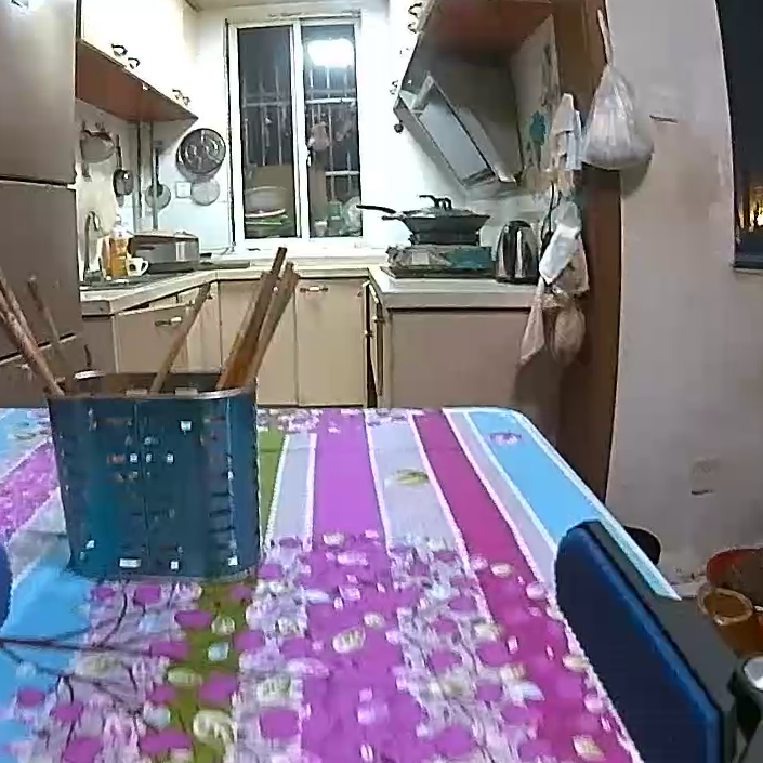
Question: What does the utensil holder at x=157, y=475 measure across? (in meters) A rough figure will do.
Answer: About 0.14m across.

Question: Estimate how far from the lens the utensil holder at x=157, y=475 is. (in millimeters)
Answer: It's 442mm away.

